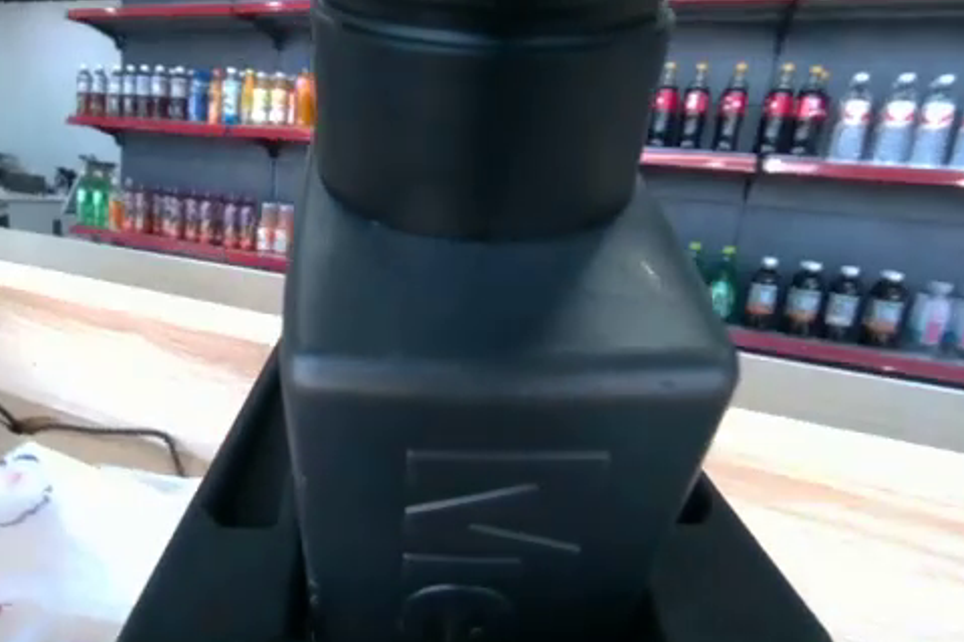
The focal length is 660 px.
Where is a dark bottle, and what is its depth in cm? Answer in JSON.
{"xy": [844, 292], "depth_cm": 161.5}
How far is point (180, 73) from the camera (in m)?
2.292
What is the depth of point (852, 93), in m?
1.475
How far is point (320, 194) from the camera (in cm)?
6.8
